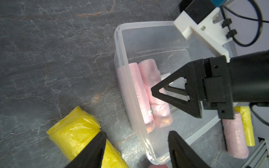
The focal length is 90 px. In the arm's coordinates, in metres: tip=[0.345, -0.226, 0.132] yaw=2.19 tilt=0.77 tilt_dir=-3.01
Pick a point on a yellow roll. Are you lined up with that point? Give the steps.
Yellow roll: pixel (75, 134)
Going straight down, the gripper lands at: (112, 118)
Gap right in the image ≈ -0.059 m
Gap up in the image ≈ -0.009 m
Image right, in the arm's axes = (cos(yaw), sin(yaw)) = (cos(2.19), sin(2.19)) = (-0.580, 0.814)
Image up, in the arm's axes = (-sin(yaw), cos(yaw)) = (-0.814, -0.580)
Move = gap right × image right + gap up × image up = -0.059 × (-0.580, 0.814) + (-0.009) × (-0.814, -0.580) = (0.042, -0.043) m
Goal = tip + move = (0.345, -0.226) + (0.042, -0.043) = (0.387, -0.269) m
Length of the move = √(0.042² + (-0.043)²) = 0.060 m
Lined up (within 0.02 m)? 0.060 ≥ 0.02, so no
